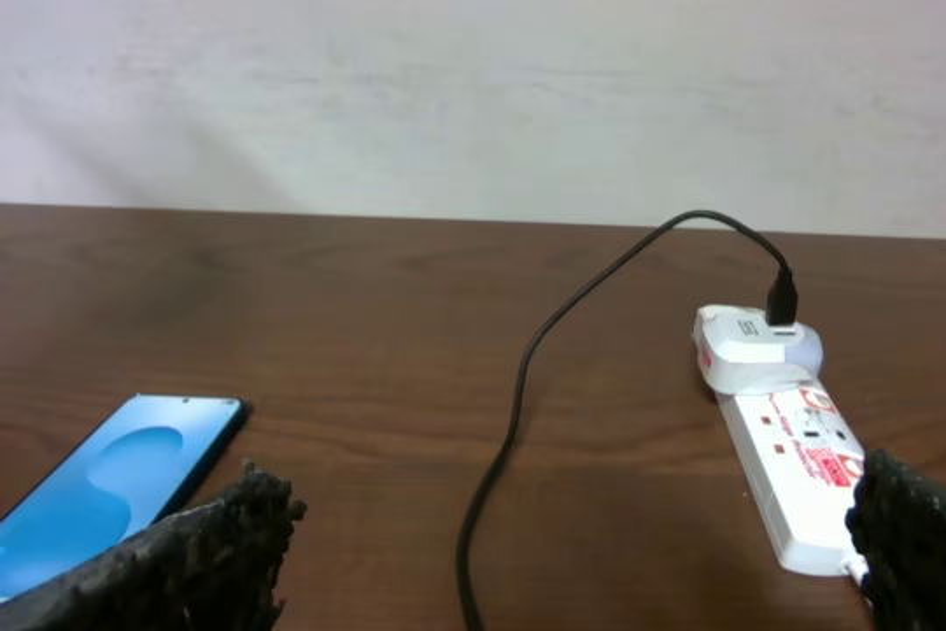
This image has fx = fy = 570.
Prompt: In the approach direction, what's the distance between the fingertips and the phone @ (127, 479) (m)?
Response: roughly 0.155 m

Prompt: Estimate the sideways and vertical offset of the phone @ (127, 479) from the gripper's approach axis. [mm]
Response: left: 222 mm, then down: 127 mm

